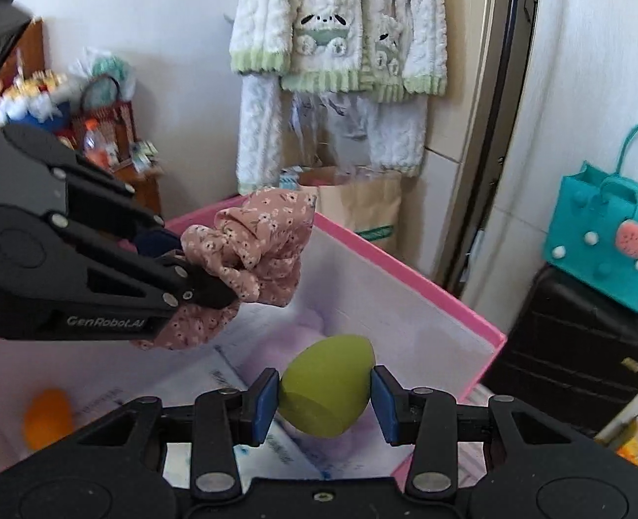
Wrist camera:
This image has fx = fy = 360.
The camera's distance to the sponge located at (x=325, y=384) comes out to 132 mm.
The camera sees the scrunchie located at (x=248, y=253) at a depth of 176 mm.
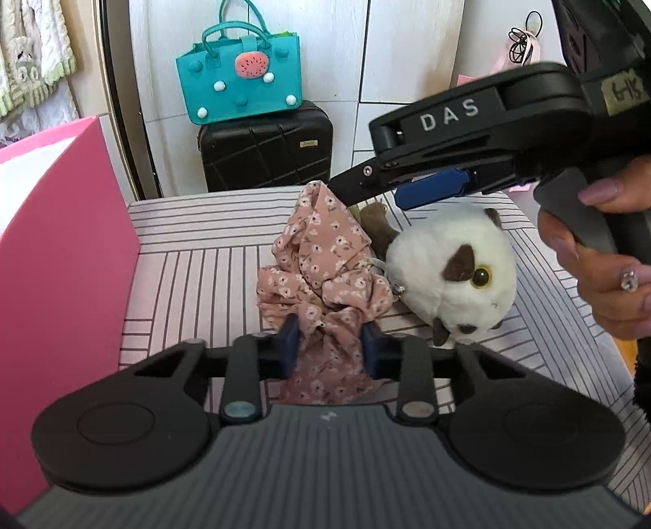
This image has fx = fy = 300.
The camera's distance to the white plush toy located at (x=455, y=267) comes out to 128 mm.
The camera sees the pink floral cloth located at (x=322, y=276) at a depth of 140 mm.
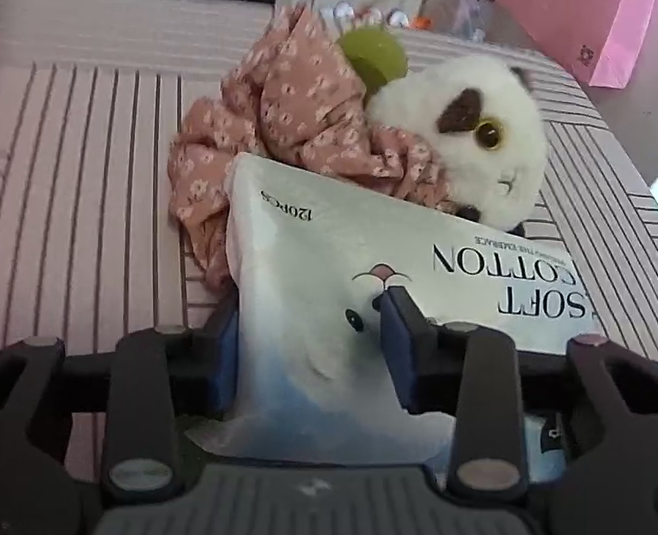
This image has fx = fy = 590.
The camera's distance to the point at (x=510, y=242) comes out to 203 mm.
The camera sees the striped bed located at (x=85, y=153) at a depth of 225 mm.
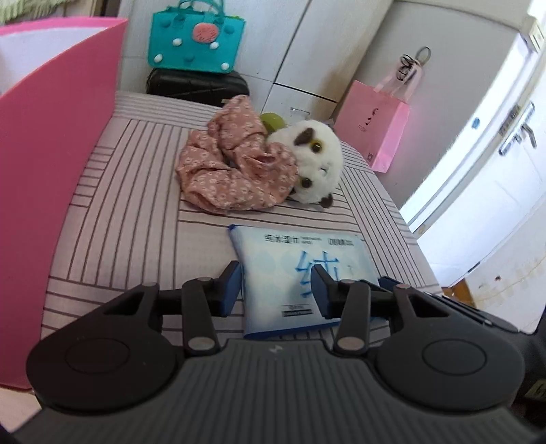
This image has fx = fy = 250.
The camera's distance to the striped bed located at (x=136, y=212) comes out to 169 mm.
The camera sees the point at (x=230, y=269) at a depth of 130 mm.
